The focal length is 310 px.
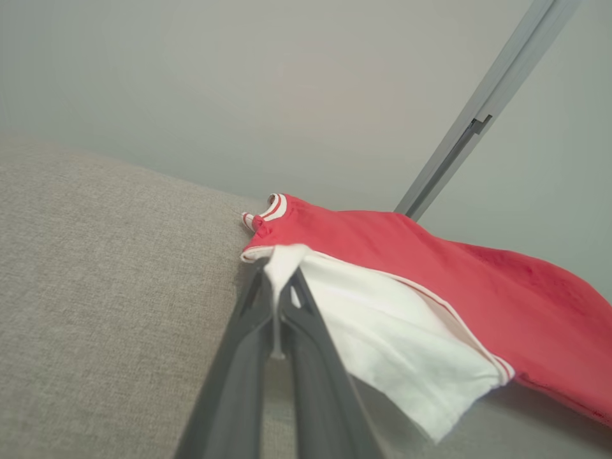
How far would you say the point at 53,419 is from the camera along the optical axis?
0.103 m

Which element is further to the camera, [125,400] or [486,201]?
[486,201]

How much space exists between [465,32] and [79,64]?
1.937 feet

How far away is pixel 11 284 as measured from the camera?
13.8 centimetres

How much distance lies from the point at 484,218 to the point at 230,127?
1.831ft

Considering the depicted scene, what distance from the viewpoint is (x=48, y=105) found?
1.566 ft

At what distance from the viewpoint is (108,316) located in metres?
0.144

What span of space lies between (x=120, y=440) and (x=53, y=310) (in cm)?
7.1

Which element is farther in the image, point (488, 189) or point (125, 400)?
point (488, 189)

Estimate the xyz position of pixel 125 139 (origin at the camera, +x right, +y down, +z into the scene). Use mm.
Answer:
(-312, -156, 520)

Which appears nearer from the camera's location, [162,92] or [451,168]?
[162,92]

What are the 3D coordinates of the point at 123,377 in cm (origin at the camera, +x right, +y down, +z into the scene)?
(-7.9, 6.4, 12.5)

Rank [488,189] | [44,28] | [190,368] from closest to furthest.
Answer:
[190,368] < [44,28] < [488,189]

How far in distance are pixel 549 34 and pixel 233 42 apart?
1.611 ft

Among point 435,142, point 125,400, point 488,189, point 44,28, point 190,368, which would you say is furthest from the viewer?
point 488,189

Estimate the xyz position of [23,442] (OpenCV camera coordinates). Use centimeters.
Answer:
(-9.9, 7.5, 9.4)

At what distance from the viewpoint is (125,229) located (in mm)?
199

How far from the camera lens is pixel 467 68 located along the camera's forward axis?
1.688 ft

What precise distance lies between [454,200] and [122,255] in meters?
0.641

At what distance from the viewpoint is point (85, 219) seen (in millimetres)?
193

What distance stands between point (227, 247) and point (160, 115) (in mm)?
393

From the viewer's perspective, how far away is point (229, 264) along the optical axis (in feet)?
0.686

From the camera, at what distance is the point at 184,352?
0.475ft
